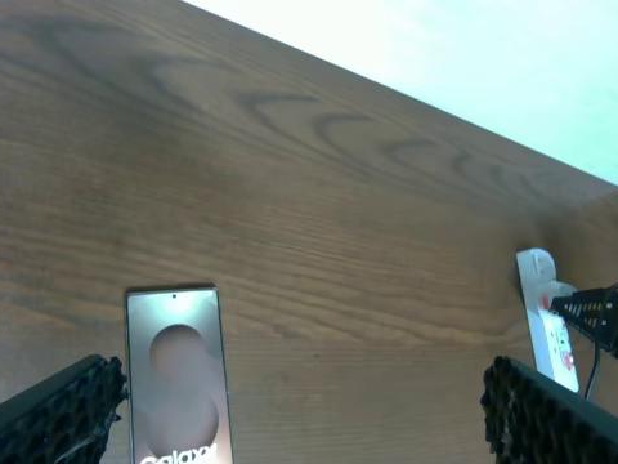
By my estimate, pixel (267, 371) is 15.1 in from the camera.
Pixel (587, 121) is at a depth of 27.0 in.
The camera sees pixel (196, 254) at a depth of 15.0 in.
The direct distance between pixel (267, 371) and pixel (587, 121) works out to 26.0 in.
